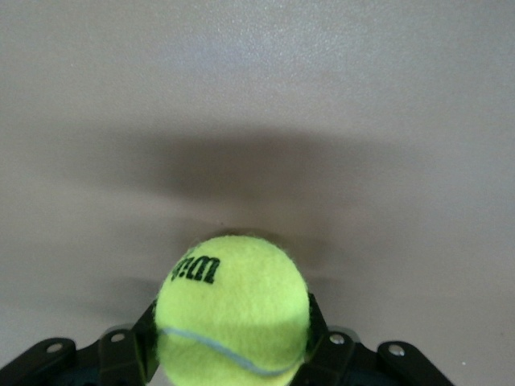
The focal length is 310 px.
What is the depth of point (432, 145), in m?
0.140
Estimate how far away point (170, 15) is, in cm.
12.7
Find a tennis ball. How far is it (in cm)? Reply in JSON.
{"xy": [233, 301], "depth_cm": 10.6}
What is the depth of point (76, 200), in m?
0.153
